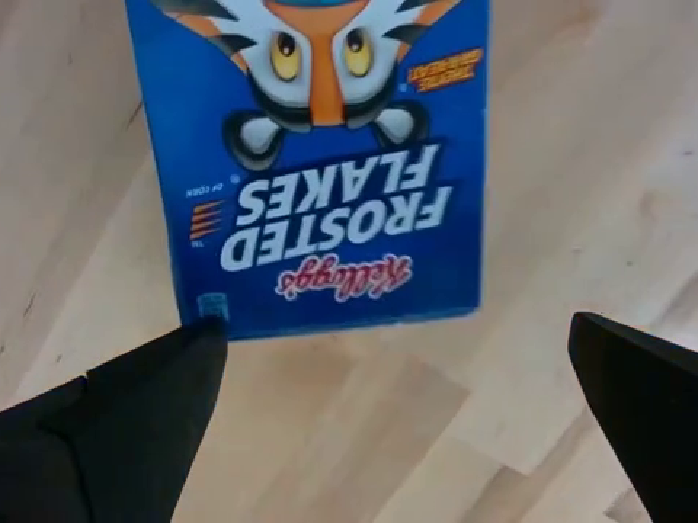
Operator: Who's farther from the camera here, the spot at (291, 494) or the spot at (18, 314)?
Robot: the spot at (291, 494)
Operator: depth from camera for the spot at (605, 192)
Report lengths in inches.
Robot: 6.1 in
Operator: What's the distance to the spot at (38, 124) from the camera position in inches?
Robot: 5.2 in
